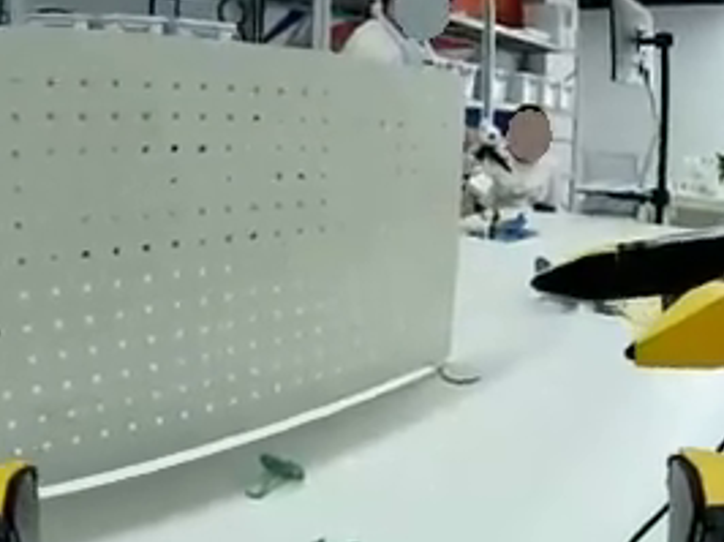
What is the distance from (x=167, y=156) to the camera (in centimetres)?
43.0

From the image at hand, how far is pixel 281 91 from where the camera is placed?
0.491m

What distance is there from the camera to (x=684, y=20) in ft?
16.244

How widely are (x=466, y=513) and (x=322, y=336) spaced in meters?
0.234

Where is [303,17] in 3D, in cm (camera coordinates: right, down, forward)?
(-35.3, -152.1, 322.7)

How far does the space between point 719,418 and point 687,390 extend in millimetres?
77

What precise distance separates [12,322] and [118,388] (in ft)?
0.354

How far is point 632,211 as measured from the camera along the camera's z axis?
2118 millimetres

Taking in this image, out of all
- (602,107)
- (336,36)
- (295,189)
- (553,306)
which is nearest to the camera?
(295,189)

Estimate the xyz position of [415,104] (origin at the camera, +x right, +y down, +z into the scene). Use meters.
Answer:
(0.059, -0.181, 0.610)

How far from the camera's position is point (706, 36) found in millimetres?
4818

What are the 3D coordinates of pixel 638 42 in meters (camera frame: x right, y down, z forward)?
(1.123, -0.884, 1.989)

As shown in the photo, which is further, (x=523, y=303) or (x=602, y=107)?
(x=602, y=107)

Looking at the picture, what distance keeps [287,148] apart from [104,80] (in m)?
0.180

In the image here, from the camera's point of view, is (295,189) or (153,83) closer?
(153,83)

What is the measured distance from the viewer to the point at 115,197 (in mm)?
408

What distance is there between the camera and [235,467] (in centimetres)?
49.6

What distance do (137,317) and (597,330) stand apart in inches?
27.80

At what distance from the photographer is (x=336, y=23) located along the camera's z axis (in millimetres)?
3278

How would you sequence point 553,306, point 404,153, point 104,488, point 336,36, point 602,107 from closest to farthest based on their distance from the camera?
point 104,488, point 404,153, point 553,306, point 336,36, point 602,107

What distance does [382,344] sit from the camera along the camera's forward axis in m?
0.652

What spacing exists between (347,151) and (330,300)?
0.496 feet

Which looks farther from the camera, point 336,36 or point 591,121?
point 591,121
